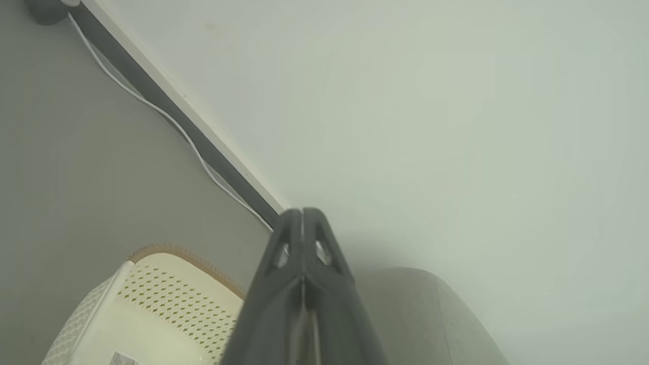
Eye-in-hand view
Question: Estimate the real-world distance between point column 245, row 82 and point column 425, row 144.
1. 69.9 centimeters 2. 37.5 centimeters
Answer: 2. 37.5 centimeters

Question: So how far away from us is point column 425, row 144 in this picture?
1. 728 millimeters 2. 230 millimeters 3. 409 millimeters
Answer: 1. 728 millimeters

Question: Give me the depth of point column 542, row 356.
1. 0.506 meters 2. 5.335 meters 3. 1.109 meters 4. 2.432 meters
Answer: 3. 1.109 meters

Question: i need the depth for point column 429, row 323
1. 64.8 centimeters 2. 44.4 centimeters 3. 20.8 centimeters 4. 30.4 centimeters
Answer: 1. 64.8 centimeters

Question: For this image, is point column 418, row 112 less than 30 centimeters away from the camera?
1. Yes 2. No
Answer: 2. No

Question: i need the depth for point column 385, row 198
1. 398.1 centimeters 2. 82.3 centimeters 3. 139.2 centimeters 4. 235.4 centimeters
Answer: 2. 82.3 centimeters

